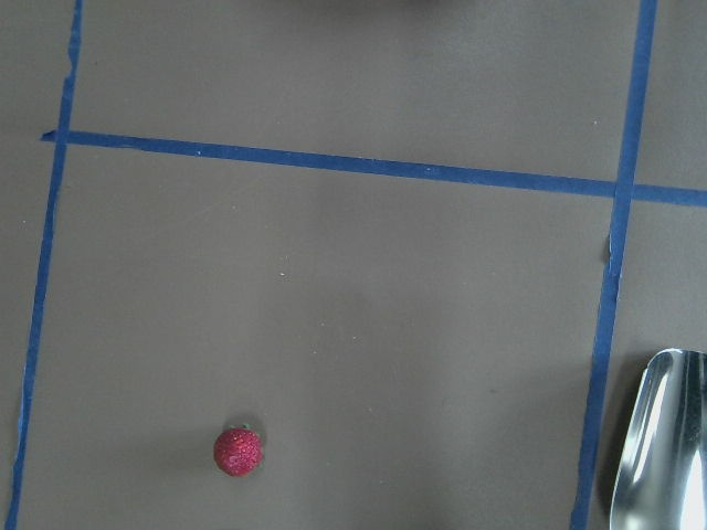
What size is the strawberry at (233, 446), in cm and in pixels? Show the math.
Actual size ≈ 3.2 cm
Edge pixels: (221, 434), (255, 468)
Apparent size = √((255 - 221)² + (468 - 434)²) = 48 px
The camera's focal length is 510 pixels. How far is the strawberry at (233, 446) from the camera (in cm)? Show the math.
Distance = focal length × actual size / apparent size = 510 × 3.2 / 48 = 34.0 cm
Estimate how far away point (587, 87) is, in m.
0.329
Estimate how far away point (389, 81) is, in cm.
34.9
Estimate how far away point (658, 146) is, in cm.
32.1
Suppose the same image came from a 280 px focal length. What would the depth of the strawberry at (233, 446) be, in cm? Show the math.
Distance = focal length × actual size / apparent size = 280 × 3.2 / 48 = 18.7 cm
